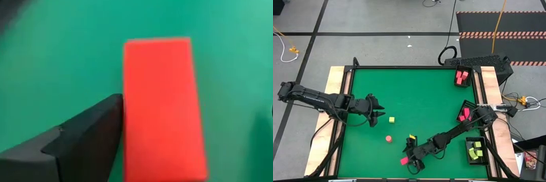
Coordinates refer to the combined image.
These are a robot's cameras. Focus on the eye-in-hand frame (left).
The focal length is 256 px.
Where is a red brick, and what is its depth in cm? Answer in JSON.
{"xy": [160, 110], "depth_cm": 9.6}
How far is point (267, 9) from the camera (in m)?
0.149
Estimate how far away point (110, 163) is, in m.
0.090
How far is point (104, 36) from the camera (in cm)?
13.6
